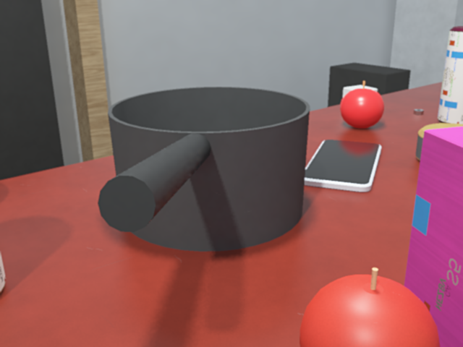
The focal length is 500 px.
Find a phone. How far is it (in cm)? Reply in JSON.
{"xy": [343, 165], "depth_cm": 53.4}
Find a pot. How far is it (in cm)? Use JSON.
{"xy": [231, 178], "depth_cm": 36.1}
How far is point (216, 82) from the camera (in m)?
2.742
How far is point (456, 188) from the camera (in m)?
0.242
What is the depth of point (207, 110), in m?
0.509
